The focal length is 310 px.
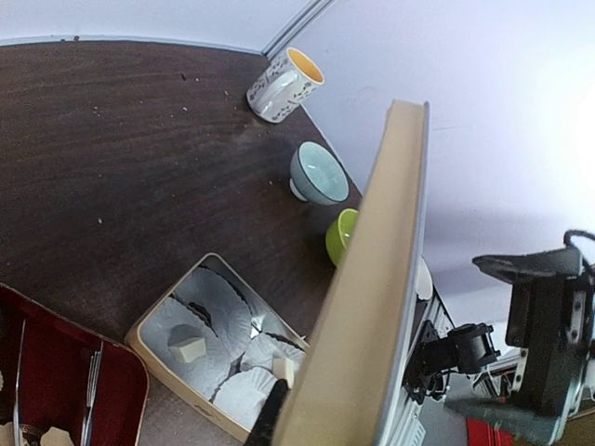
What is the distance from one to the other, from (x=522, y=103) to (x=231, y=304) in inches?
25.14

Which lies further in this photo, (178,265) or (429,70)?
(429,70)

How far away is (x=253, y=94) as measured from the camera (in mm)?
508

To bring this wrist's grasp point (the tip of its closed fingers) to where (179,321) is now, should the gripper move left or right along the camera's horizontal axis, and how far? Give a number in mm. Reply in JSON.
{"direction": "left", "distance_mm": 121}

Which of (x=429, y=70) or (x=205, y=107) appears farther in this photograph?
(x=429, y=70)

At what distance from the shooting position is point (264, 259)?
1.301 ft

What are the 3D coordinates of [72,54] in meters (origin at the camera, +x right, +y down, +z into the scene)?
(-0.315, -0.241, 0.296)

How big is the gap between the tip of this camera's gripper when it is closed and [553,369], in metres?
0.178

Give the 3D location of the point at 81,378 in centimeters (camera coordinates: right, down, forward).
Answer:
(-18.1, 11.8, 19.0)

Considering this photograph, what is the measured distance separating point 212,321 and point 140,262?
3.65 inches

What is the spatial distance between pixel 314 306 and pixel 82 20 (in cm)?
54.6

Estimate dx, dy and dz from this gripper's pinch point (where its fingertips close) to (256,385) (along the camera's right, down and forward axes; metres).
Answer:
(-0.052, 0.103, 0.198)

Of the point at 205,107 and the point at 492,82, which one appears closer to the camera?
the point at 205,107

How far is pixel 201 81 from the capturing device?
1.518ft

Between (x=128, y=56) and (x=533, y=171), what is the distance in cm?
76.8

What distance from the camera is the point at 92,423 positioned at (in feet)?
0.584

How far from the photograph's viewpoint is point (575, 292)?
0.528 ft

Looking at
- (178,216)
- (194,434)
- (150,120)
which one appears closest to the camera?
(194,434)

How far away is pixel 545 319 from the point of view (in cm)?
17.7

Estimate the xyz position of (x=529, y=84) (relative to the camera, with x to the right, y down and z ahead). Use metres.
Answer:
(0.447, -0.296, 0.468)

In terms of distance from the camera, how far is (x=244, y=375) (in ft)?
0.932

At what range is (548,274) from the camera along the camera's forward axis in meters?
0.157

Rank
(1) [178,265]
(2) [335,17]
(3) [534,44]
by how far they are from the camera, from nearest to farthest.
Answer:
(1) [178,265], (3) [534,44], (2) [335,17]

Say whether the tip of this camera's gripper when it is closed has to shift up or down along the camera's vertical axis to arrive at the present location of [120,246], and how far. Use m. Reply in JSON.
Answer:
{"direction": "up", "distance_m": 0.039}

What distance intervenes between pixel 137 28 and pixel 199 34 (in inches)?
5.60

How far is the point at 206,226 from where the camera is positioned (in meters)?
0.356

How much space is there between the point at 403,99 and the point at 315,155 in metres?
0.276
